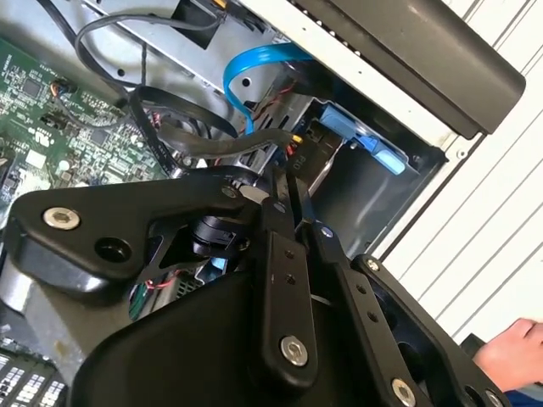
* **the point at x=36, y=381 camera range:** 35 cm.
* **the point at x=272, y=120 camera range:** 20 cm.
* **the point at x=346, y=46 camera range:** 13 cm.
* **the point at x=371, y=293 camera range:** 9 cm.
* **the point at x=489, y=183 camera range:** 34 cm.
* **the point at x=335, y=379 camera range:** 7 cm.
